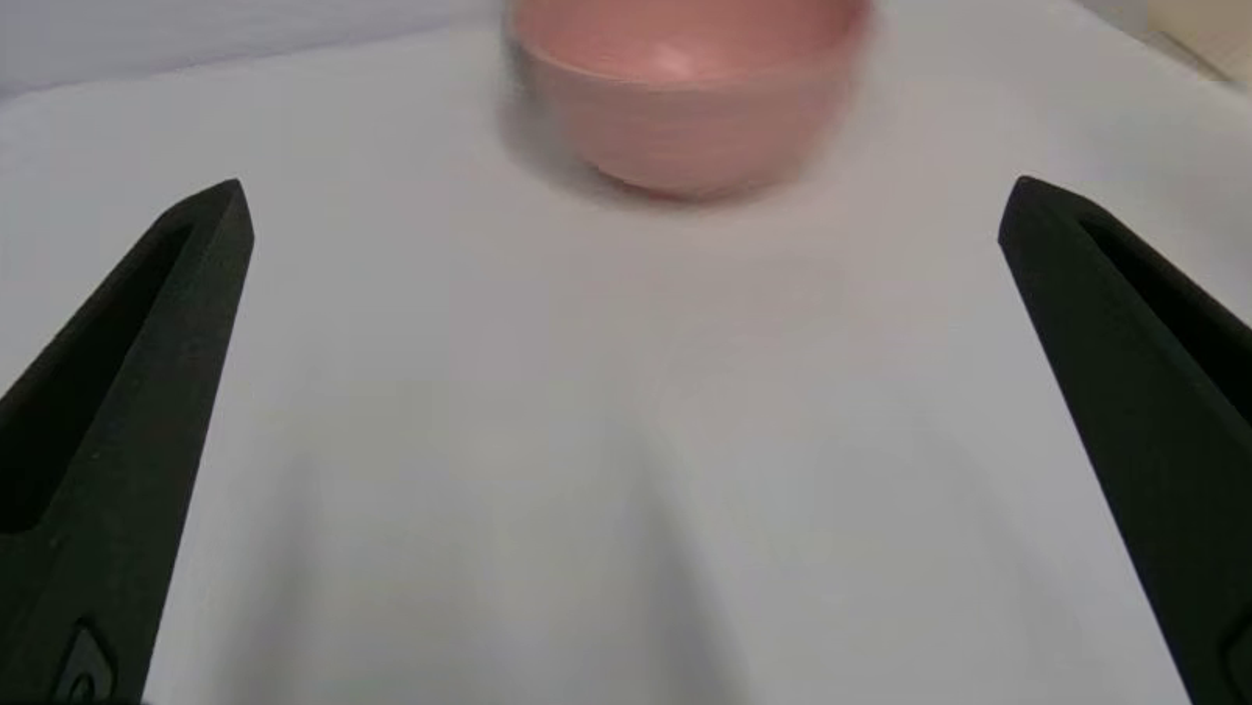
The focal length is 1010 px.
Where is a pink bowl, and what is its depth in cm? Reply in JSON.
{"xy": [691, 50], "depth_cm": 48.8}
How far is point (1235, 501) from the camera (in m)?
0.080
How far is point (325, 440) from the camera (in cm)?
33.6
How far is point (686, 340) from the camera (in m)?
0.361
